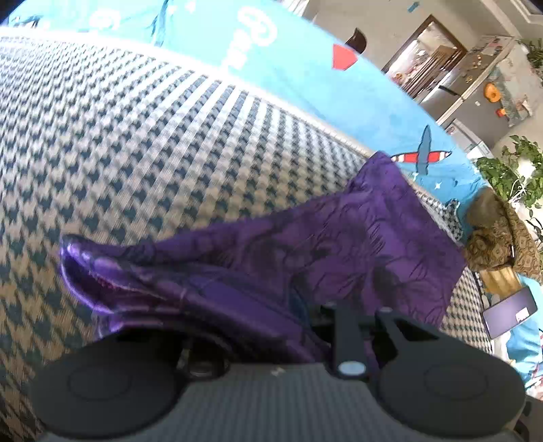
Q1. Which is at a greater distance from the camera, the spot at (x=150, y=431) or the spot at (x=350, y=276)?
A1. The spot at (x=350, y=276).

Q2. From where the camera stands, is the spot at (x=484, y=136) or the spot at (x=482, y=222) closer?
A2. The spot at (x=482, y=222).

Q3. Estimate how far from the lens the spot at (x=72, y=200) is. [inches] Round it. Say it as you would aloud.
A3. Six inches.

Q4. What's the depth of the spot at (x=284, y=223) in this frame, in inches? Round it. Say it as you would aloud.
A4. Nine inches.

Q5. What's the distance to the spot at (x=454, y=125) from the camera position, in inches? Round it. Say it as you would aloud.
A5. Sixty inches.

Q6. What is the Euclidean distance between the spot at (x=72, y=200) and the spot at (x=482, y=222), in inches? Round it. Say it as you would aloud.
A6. Thirty-one inches.

